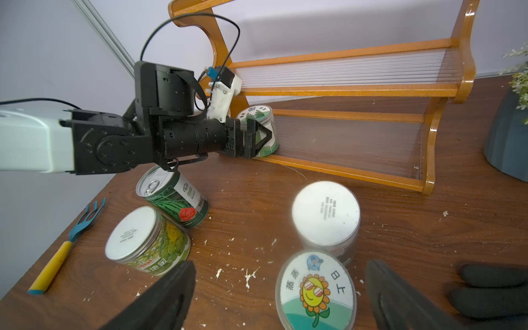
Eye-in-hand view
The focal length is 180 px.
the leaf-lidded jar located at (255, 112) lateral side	left
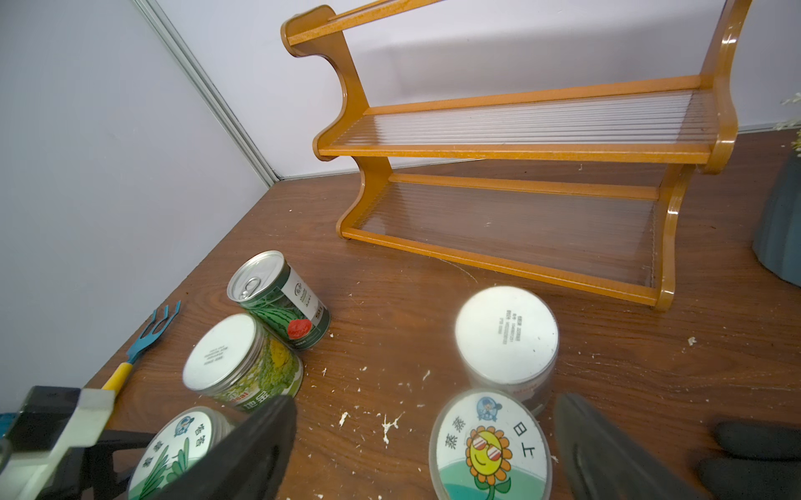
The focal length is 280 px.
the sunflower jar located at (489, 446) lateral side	right
